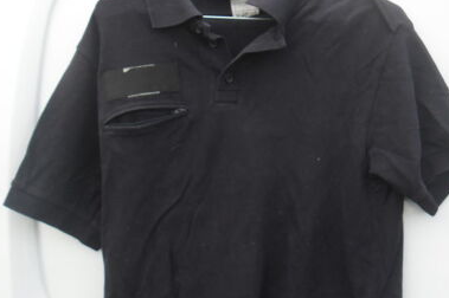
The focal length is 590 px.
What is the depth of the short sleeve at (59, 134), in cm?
86.0
